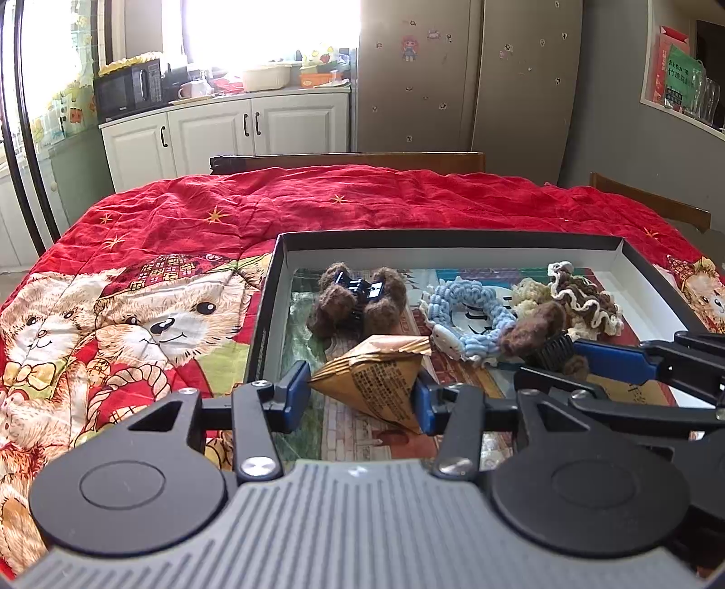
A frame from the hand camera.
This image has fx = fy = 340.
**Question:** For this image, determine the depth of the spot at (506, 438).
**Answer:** 15 centimeters

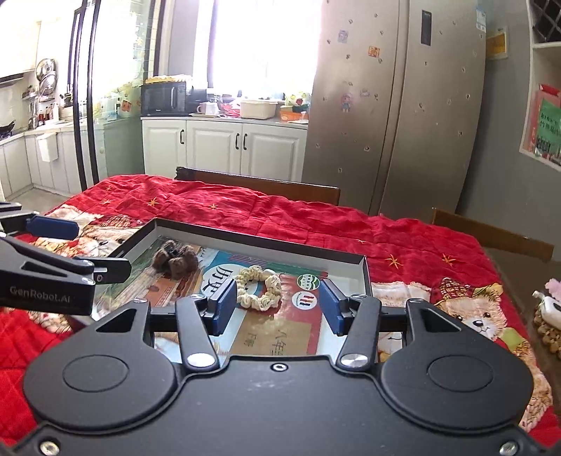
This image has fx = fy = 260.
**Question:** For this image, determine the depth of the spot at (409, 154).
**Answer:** 119 centimeters

